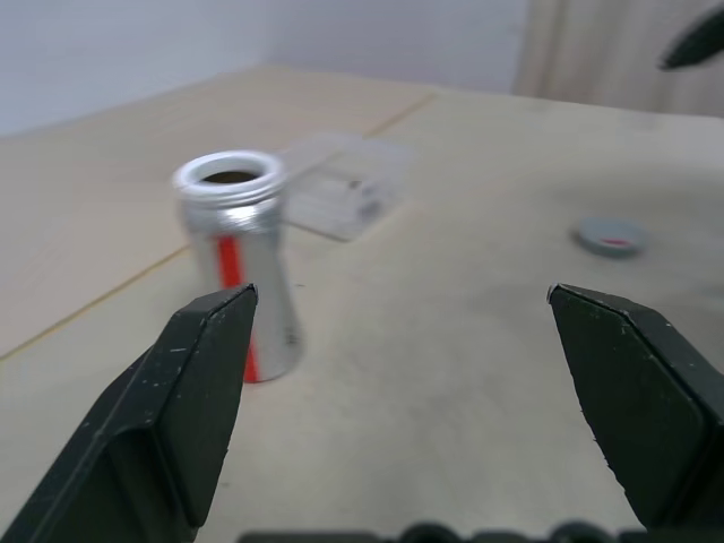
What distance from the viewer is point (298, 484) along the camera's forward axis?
0.18 m

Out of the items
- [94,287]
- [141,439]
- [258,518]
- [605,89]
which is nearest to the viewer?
[141,439]

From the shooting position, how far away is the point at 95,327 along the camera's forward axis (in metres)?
0.26

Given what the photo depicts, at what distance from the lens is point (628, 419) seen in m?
0.07

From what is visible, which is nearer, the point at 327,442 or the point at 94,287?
the point at 327,442

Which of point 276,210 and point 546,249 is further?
point 546,249

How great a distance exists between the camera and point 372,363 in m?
0.24

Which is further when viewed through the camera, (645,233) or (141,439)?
(645,233)

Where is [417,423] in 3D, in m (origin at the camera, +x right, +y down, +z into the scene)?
(0.028, 0.070, 0.206)

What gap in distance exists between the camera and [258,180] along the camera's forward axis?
0.601 ft

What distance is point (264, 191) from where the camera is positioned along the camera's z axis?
0.598ft

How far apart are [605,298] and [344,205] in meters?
0.29

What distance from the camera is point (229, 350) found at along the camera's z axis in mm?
82

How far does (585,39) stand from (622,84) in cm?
11.8

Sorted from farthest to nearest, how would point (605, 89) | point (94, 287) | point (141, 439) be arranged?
point (605, 89), point (94, 287), point (141, 439)

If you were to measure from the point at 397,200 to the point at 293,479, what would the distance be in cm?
25.2

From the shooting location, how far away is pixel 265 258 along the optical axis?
0.19m

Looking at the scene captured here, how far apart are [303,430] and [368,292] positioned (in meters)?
0.10

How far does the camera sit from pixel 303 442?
19.9 cm

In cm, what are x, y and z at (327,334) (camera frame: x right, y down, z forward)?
(-1.8, 3.5, 25.5)

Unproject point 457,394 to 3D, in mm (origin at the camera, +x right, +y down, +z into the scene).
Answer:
(49, 60, 220)

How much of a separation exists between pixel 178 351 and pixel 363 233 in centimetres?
27.8

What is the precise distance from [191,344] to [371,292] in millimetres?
218
